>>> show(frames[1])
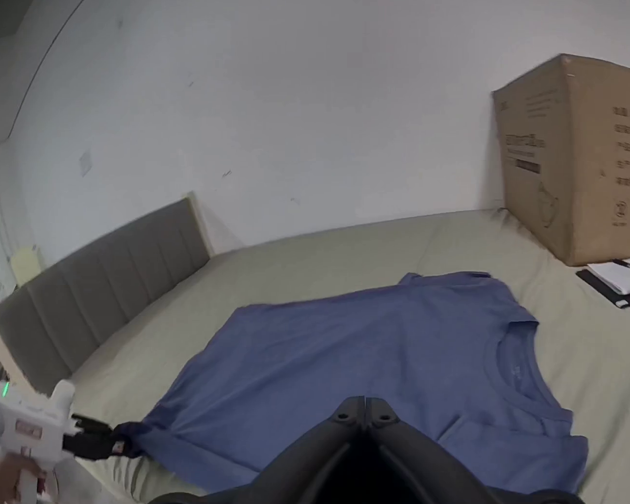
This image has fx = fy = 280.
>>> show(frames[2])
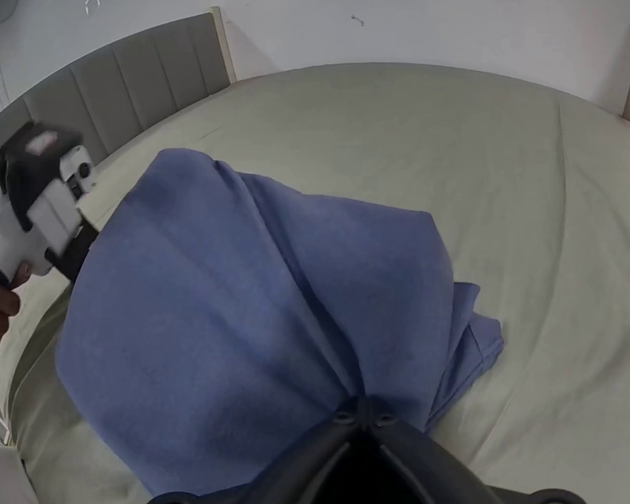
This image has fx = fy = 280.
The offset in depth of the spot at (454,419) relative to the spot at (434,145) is -160 mm.
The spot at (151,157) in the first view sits 1483 mm from the camera.
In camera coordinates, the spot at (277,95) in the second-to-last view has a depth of 1141 mm.
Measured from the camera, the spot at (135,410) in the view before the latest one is 434 mm away.
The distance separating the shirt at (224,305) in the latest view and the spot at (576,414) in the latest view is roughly 169 mm.
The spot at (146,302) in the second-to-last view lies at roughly 1070 mm from the camera.
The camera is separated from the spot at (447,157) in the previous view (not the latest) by 1010 mm.
